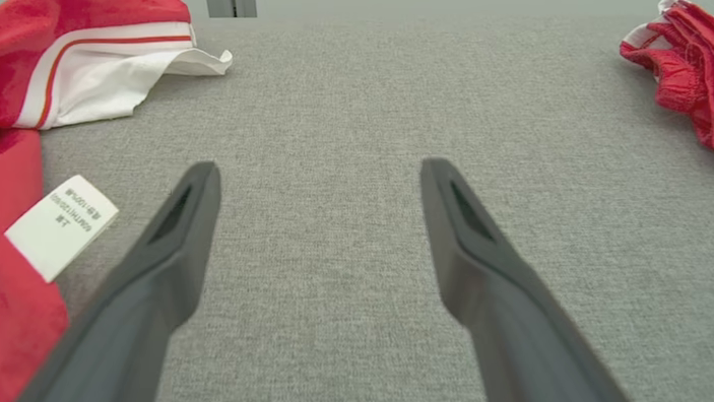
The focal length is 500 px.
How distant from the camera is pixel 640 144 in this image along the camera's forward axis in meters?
0.30

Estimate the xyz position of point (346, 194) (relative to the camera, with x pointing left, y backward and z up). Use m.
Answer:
(0.005, -0.251, 0.003)

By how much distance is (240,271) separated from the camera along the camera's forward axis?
0.707 feet

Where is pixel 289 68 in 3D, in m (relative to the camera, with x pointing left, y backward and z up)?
(0.047, -0.342, 0.093)

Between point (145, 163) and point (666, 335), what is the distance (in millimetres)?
246

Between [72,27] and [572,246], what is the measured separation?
301 millimetres

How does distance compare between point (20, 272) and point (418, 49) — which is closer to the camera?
point (20, 272)

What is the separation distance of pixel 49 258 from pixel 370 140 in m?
0.17

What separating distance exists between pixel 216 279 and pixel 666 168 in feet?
0.78

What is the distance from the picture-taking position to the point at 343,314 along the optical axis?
8.13 inches

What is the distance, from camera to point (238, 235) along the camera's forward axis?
228 mm

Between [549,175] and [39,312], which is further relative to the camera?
[549,175]

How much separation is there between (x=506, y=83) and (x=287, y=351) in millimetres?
233

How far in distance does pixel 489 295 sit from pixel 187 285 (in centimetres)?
4.8

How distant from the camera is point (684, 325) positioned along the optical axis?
0.704ft

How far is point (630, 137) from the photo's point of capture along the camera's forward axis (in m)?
0.30

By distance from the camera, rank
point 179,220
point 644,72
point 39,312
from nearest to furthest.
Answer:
point 179,220
point 39,312
point 644,72

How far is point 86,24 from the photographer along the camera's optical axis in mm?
288

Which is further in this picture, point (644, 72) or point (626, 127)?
point (644, 72)

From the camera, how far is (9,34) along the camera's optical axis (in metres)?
0.25

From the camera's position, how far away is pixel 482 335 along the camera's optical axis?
0.08 meters

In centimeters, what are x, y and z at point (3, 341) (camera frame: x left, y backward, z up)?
(11.3, -15.5, -4.6)

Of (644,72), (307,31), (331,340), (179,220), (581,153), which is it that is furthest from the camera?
(307,31)
